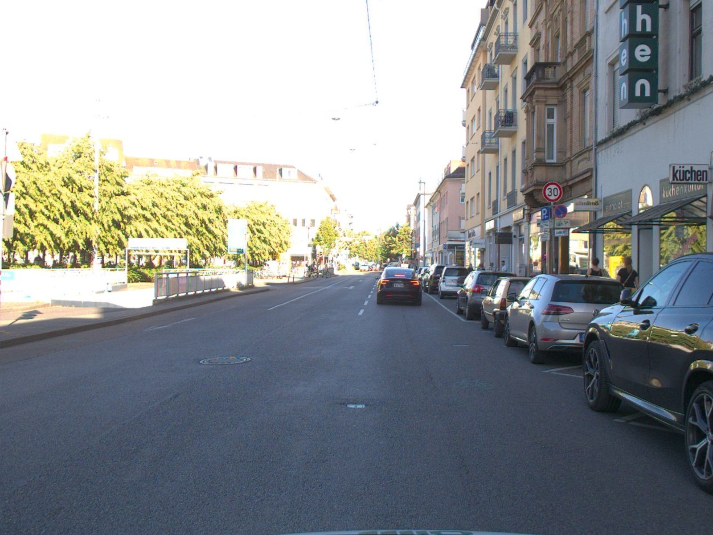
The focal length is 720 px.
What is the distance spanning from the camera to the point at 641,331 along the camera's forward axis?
6515 mm

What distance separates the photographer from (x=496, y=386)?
9.13 metres

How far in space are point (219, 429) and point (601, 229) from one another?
1892 centimetres

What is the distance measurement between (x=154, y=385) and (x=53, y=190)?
36.1 meters

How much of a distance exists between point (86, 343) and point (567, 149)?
19.9 m

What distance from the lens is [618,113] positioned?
71.6 feet

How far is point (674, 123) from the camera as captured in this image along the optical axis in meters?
17.3

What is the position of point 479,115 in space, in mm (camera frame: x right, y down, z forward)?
(9668, -11359, 56086)

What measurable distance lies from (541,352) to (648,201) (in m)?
9.80

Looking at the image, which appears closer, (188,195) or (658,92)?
(658,92)

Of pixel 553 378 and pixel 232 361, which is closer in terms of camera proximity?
pixel 553 378

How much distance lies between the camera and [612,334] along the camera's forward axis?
7.39 metres

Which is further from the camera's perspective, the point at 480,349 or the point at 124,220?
the point at 124,220

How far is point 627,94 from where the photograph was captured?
17563mm

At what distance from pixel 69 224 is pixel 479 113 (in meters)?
31.2

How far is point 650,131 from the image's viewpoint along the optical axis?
18.9m

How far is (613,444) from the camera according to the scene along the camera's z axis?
20.5 feet

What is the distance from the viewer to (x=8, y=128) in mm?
15474

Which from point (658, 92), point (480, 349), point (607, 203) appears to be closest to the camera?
point (480, 349)

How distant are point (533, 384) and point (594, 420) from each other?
2120mm

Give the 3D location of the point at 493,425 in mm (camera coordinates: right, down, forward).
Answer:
(1311, 1439, 6839)

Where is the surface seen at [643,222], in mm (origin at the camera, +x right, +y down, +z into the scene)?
(7811, -1164, 19362)

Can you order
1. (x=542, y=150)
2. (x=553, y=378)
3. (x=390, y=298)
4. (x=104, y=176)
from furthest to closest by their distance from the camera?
(x=104, y=176) → (x=390, y=298) → (x=542, y=150) → (x=553, y=378)
